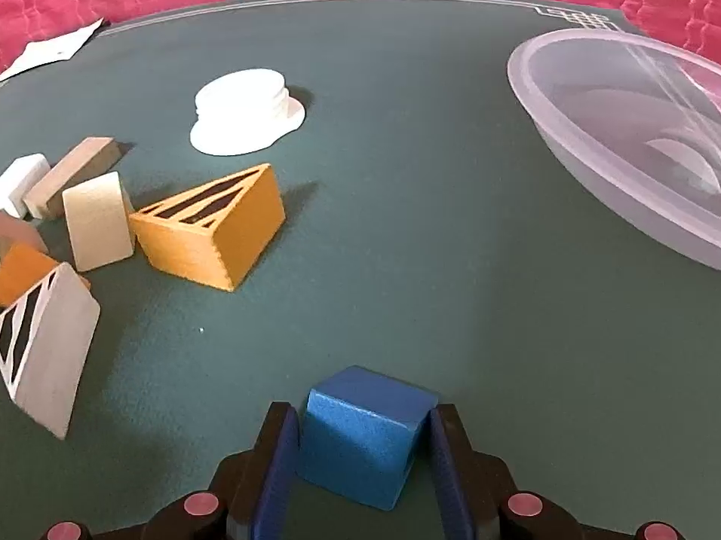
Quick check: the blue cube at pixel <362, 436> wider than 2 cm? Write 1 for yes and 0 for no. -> 1
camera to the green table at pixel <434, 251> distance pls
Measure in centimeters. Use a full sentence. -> Relative to the camera, the green table at pixel <434, 251> sits at a depth of 17.6 cm.
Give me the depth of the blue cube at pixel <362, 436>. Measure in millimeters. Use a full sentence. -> The distance between the lens and the blue cube at pixel <362, 436> is 115 mm.
